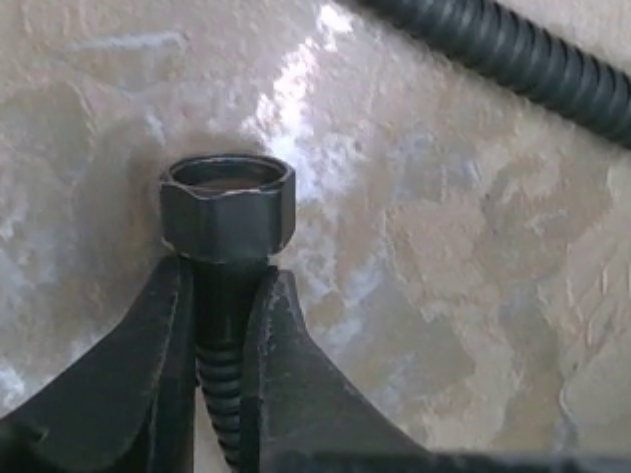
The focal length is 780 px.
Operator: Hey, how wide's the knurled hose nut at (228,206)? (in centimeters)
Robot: 2.3 centimeters
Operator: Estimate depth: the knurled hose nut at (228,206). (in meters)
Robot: 0.127 meters
